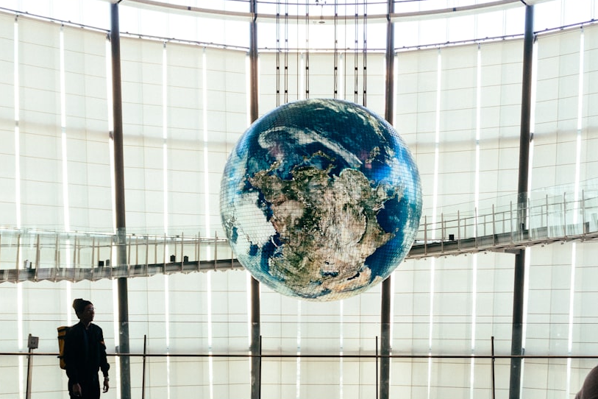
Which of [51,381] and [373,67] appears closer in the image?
[51,381]

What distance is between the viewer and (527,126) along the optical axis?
1932 cm

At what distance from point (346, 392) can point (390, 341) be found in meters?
1.33

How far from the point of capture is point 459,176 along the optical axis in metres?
20.3

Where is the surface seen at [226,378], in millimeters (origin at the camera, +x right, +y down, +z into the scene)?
(-1547, 3808, 13733)

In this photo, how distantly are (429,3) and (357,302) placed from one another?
970 centimetres

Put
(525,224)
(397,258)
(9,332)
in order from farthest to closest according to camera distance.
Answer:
1. (9,332)
2. (525,224)
3. (397,258)

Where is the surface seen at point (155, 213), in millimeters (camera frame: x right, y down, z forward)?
(-4533, 457, 20614)

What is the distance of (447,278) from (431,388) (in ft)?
25.7

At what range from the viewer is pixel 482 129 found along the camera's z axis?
2015cm

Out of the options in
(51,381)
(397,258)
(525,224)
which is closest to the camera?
(397,258)

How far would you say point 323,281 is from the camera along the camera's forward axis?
576 centimetres

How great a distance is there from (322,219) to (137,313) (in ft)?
52.7

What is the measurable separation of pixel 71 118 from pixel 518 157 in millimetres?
13639

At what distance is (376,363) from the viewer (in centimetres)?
1199

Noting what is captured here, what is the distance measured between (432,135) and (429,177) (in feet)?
4.37

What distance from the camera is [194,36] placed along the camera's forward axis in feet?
68.3

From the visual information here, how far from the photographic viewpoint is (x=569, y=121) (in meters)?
19.1

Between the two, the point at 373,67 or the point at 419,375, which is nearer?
the point at 419,375

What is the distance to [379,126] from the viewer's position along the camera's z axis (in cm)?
606

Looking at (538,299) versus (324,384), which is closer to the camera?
(324,384)

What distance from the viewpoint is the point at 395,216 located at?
5.81m

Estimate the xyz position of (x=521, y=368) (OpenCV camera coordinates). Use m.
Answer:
(4.41, 3.34, 12.63)
